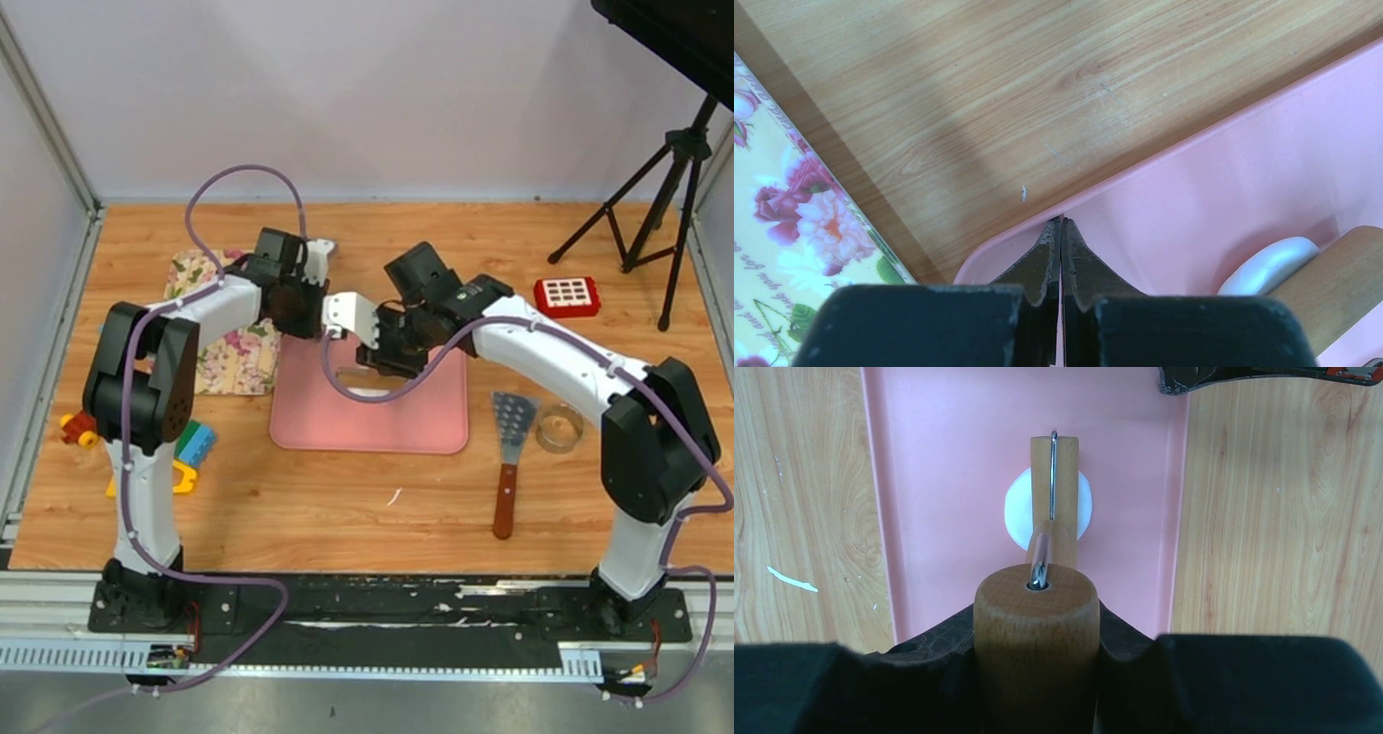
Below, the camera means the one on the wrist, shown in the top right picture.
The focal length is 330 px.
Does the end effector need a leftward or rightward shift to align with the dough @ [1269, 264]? Right.
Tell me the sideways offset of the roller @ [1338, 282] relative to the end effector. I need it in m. 0.132 metres right or so.
